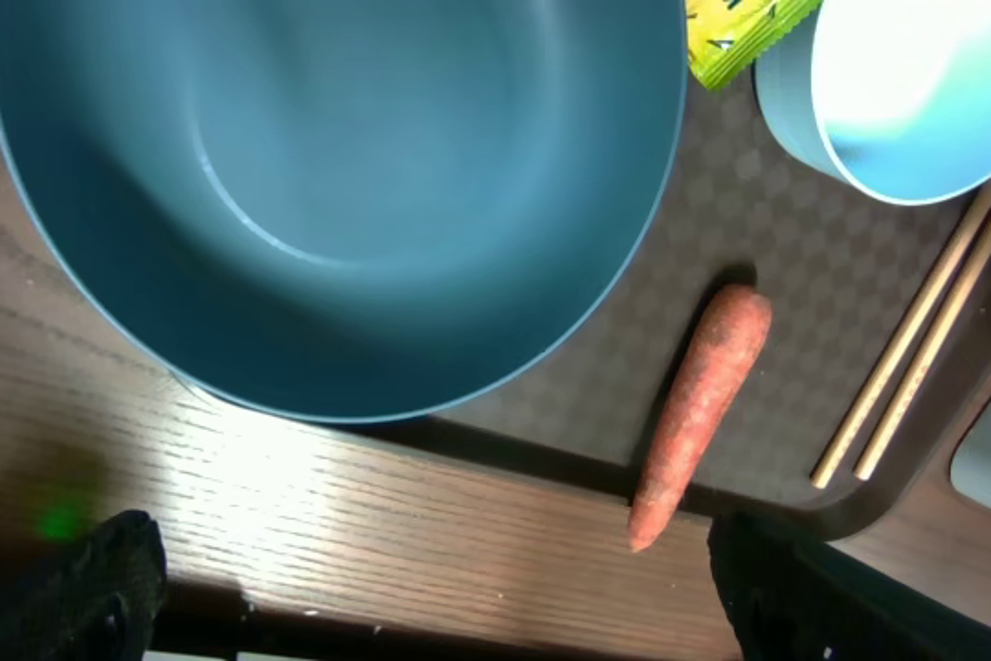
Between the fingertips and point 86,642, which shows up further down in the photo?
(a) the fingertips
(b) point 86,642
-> b
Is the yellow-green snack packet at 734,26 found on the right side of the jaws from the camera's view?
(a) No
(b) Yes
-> b
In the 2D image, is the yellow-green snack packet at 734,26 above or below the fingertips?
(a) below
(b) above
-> b
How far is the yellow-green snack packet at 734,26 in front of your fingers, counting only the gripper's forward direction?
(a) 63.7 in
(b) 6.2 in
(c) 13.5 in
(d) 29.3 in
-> b
